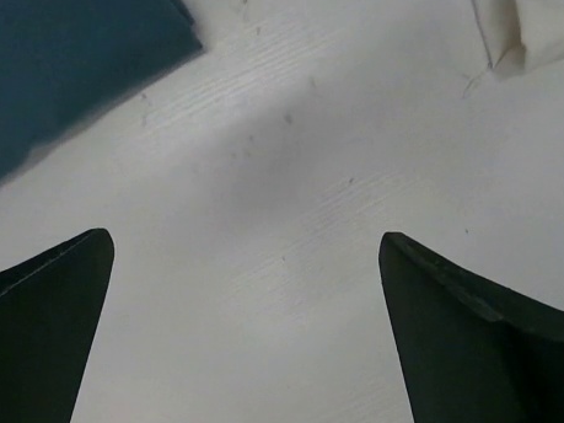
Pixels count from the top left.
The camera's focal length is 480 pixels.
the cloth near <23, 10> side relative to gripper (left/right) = left
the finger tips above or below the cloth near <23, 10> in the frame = below
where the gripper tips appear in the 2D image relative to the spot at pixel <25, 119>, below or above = below
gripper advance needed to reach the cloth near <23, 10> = 6.9 in
